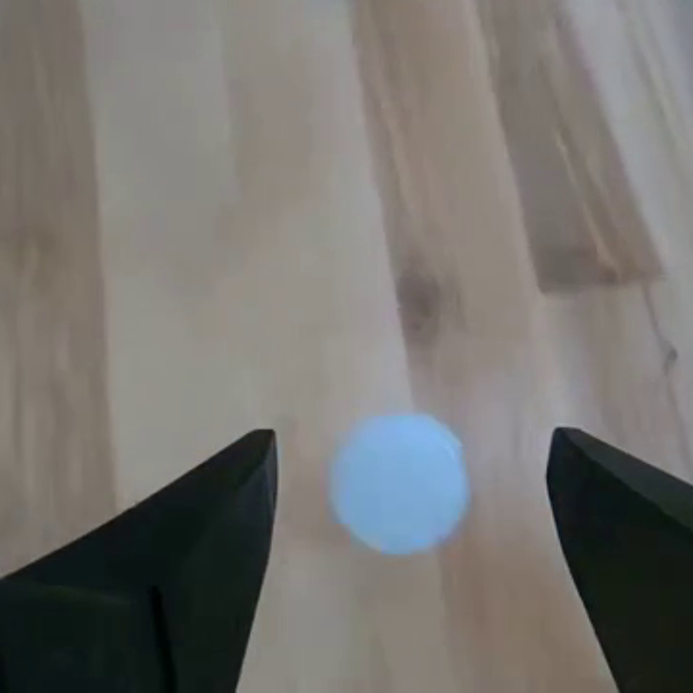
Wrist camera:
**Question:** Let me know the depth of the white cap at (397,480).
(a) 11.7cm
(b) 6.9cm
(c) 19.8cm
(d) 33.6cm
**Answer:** a

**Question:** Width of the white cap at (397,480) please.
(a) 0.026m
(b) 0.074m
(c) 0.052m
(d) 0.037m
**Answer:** a

